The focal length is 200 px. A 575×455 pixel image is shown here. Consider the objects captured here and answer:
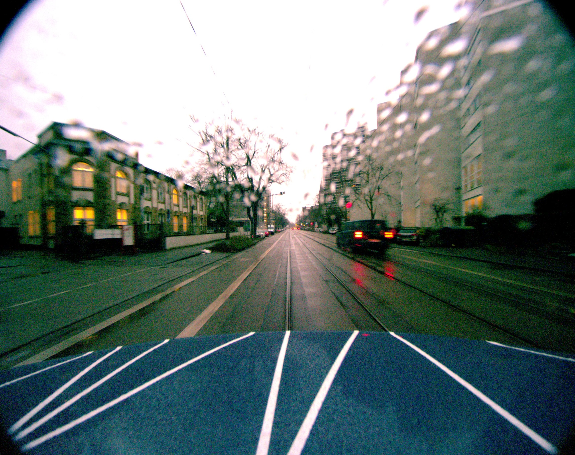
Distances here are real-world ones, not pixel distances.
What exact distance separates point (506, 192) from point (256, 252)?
21.6 m

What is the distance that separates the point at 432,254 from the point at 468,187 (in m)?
18.6

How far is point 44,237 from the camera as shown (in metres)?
16.9

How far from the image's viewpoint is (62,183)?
15066mm

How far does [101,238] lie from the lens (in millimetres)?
13434

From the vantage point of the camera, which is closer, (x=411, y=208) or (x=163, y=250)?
(x=163, y=250)

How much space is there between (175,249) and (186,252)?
78.6 inches

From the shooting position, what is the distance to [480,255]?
425 inches

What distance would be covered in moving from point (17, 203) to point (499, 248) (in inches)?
1634

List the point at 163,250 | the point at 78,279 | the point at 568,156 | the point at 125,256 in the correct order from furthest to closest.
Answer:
the point at 568,156 > the point at 163,250 > the point at 125,256 > the point at 78,279

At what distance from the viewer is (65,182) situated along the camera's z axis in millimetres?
15149

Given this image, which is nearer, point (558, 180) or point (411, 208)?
point (558, 180)

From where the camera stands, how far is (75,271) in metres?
8.32

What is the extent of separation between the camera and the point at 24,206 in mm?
20185

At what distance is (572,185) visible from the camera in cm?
1556

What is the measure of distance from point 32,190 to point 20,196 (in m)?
3.99

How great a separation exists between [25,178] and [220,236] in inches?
736

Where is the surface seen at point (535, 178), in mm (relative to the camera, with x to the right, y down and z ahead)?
(20058, -4151, 16423)

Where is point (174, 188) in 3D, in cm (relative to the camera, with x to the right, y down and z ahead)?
(-1490, -539, 2635)

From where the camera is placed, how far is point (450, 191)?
2460cm

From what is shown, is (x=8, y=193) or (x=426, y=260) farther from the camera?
(x=8, y=193)

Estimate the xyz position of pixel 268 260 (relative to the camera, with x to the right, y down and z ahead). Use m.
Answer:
(-1.04, 1.63, 10.53)

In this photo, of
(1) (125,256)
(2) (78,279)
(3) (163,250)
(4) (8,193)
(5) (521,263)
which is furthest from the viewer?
(4) (8,193)
